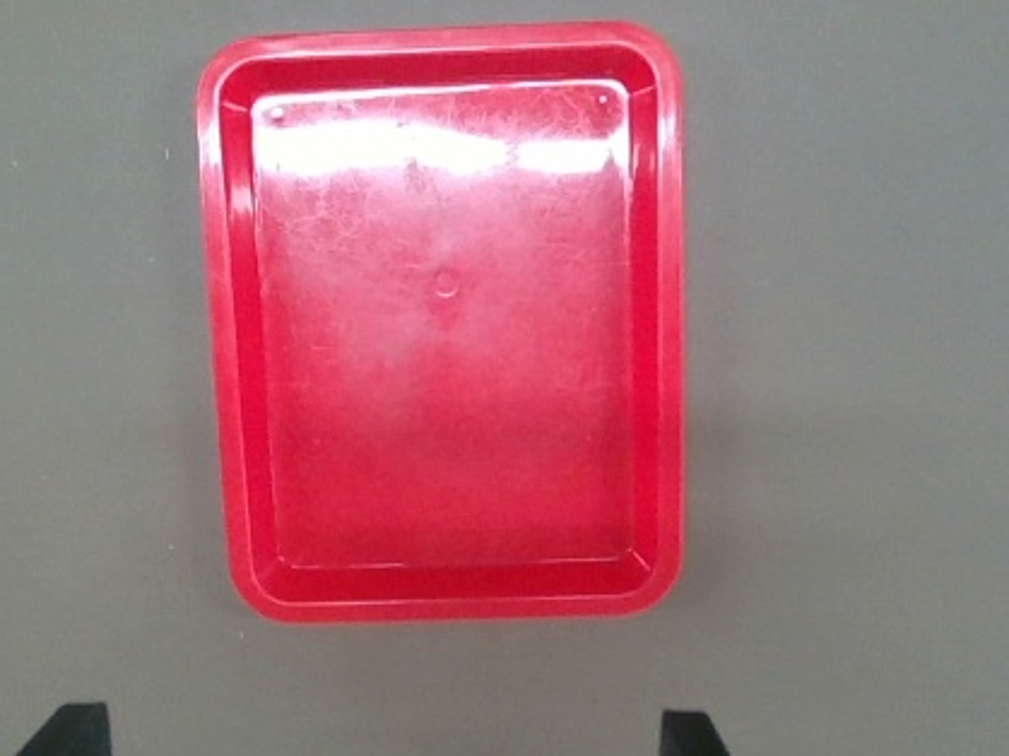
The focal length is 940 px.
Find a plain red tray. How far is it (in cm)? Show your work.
Position in the image: (439, 340)
Endpoints: (437, 29), (453, 617)
Apparent size = sqrt((453 - 437)**2 + (617 - 29)**2) = 588 px
Real size ~ 33.2 cm
Distance from the camera = focal length * real size / apparent size = 940 * 33.2 / 588 = 53.1 cm
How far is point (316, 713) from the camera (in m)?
0.591
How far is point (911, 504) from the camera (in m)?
0.562
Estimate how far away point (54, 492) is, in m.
0.575
